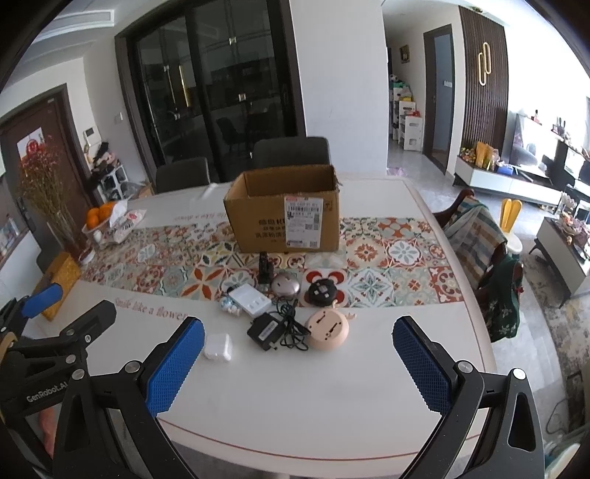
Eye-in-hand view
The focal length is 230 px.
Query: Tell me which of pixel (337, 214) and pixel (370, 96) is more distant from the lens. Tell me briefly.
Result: I'd go with pixel (370, 96).
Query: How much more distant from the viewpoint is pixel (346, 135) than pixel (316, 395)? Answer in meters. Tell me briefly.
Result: 1.142 m, approximately.
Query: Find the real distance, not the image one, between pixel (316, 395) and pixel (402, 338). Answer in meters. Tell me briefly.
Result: It's about 0.256 m.
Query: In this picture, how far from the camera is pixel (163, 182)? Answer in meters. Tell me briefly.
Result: That's 0.988 m.
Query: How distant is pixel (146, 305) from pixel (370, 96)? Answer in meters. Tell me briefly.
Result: Just about 1.645 m.
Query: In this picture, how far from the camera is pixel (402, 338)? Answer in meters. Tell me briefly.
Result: Pixel (402, 338) sits about 0.095 m away.
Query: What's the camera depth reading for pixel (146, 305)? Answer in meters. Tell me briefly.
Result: 0.442 m from the camera.
